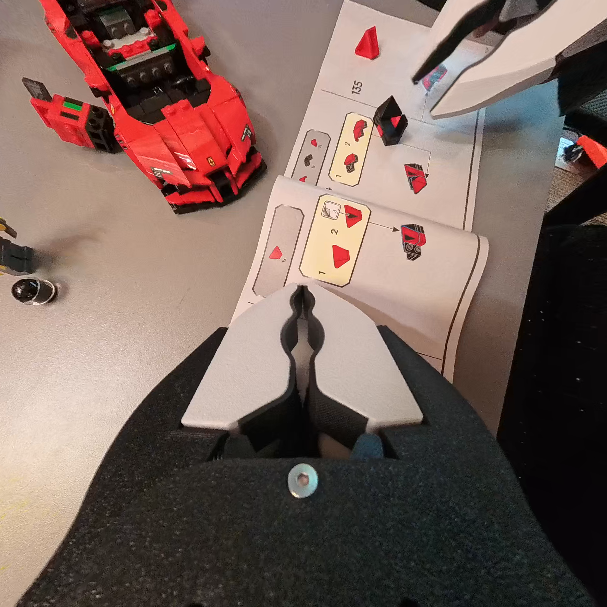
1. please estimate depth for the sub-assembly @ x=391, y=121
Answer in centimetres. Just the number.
17.2
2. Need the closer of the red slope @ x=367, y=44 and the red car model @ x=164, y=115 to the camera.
red car model
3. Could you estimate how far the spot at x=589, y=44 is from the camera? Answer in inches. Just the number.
4.5
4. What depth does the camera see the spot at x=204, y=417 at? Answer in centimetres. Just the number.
6.6
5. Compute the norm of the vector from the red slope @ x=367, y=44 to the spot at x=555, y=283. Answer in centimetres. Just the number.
21.2
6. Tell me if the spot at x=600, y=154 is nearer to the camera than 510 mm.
no
